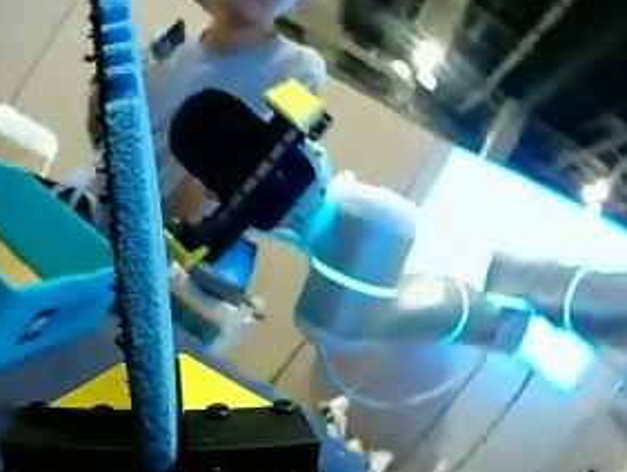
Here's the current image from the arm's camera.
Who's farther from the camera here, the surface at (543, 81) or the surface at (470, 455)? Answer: The surface at (543, 81).
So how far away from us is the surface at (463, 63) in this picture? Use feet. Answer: 17 ft.
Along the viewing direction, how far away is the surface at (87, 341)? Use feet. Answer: 2 ft.
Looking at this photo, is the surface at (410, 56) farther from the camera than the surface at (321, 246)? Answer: Yes.
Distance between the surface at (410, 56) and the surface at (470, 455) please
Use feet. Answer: 15 ft.
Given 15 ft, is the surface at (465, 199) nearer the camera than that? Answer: Yes.
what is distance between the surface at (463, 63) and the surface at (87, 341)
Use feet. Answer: 18 ft.
